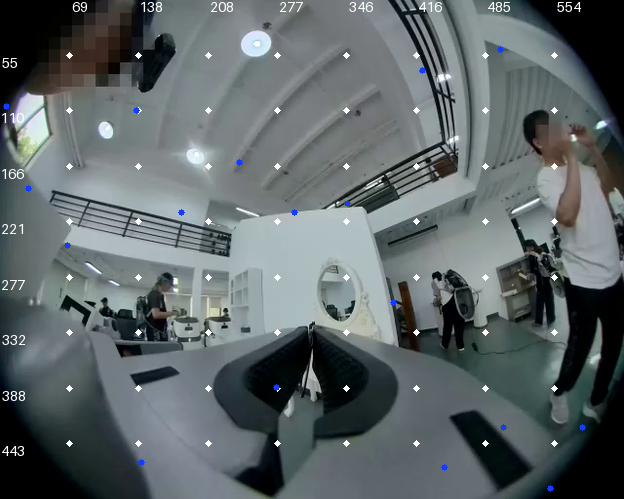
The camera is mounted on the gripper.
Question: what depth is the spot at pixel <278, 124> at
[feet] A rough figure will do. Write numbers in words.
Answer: Twelve feet.

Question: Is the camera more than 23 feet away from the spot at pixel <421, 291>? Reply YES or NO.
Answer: NO.

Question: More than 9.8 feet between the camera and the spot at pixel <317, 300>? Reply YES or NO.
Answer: NO.

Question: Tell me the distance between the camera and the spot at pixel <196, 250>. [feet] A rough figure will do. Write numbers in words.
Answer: Eleven feet.

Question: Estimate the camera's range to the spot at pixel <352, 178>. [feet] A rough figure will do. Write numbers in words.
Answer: Twenty feet.

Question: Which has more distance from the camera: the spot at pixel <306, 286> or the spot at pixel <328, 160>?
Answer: The spot at pixel <328, 160>.

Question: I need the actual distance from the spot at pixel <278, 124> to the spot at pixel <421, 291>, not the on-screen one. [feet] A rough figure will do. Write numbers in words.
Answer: Twenty-one feet.

